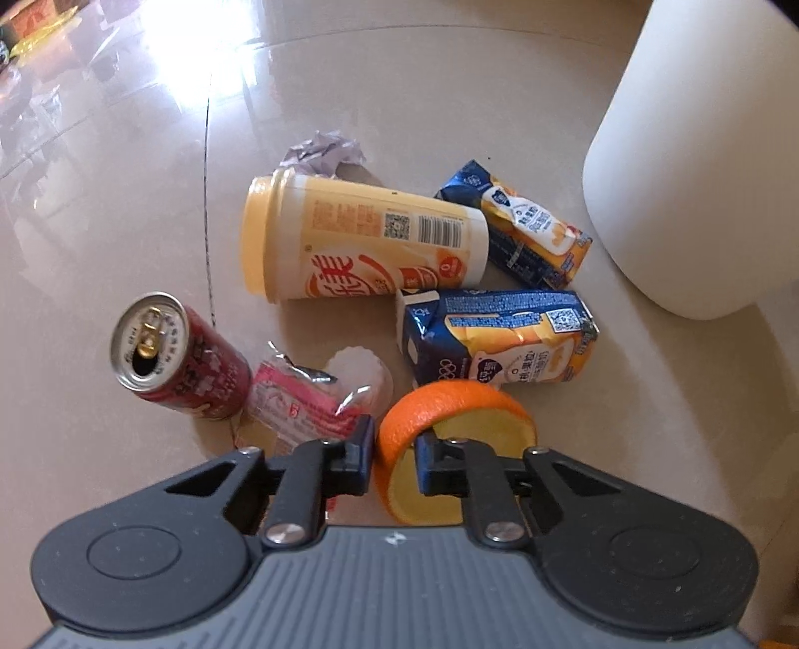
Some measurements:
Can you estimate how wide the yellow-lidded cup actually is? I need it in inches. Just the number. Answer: 2.5
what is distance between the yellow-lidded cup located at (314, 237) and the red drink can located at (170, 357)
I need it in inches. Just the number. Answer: 3.6
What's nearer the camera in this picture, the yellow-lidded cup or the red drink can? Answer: red drink can
